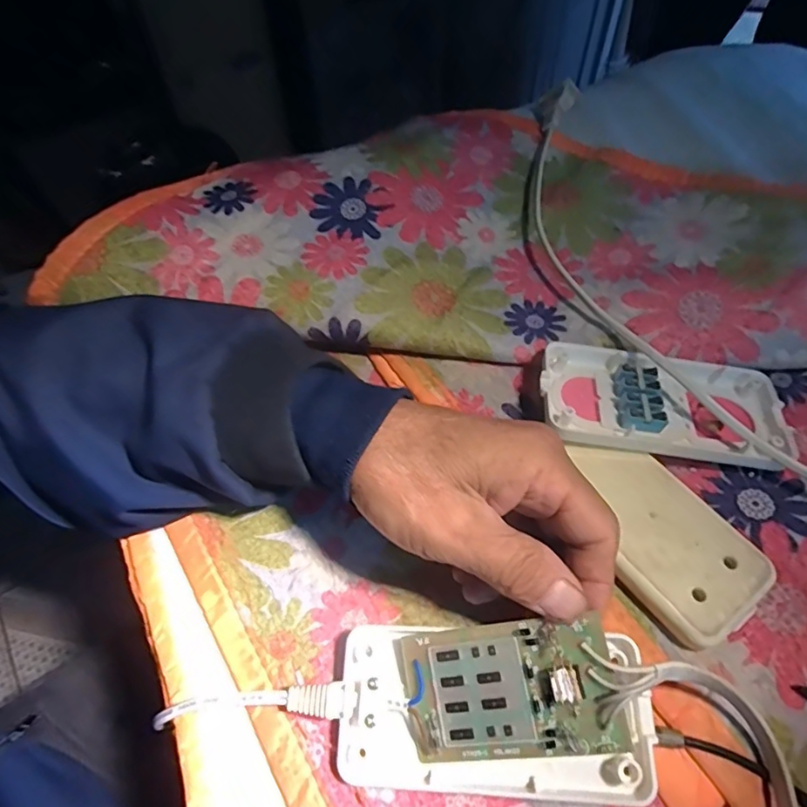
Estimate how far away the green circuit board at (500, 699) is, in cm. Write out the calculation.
Opposite edges: (400, 669), (618, 657)
True span ≈ 8.9 cm
Span in pixels = √((618 - 400)² + (669 - 657)²) = 218 px
Focal length ≈ 530 px
Depth = focal length · true span / span in pixels = 530 · 8.9 / 218 = 21.6 cm
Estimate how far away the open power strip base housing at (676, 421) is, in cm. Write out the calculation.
Opposite edges: (539, 392), (789, 426)
True span ≈ 13.3 cm
Span in pixels = √((789 - 539)² + (426 - 392)²) = 252 px
Depth = focal length · true span / span in pixels = 530 · 13.3 / 252 = 28.0 cm
